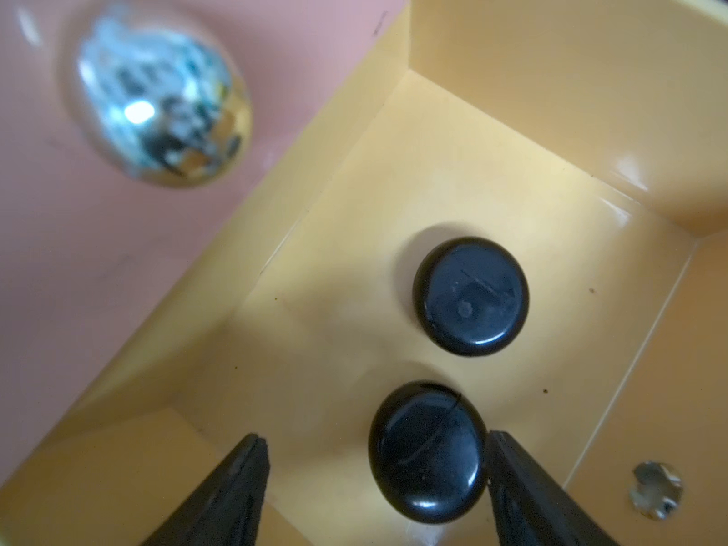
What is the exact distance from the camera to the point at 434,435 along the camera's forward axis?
0.391ft

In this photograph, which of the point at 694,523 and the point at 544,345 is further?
the point at 544,345

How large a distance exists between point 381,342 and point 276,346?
1.99 inches

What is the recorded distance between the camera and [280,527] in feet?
0.43

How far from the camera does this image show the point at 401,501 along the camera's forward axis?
0.12 meters

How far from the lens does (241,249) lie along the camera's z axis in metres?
0.14

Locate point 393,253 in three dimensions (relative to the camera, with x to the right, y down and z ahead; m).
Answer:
(0.015, -0.009, 0.150)

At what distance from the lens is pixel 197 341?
142 mm

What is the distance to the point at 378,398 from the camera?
14.1cm

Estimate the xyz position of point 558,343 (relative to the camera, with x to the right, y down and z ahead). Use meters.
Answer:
(0.090, 0.030, 0.137)

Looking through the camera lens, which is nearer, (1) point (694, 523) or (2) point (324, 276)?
(1) point (694, 523)

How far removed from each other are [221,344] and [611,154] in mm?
200

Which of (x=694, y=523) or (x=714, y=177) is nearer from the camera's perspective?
(x=694, y=523)

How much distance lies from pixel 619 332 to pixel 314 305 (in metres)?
0.14

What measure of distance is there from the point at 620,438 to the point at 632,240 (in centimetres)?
8.3

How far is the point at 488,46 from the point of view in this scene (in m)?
0.13

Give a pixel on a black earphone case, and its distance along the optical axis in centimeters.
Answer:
(429, 454), 11.8 centimeters

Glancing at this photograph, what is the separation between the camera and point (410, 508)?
11.6cm
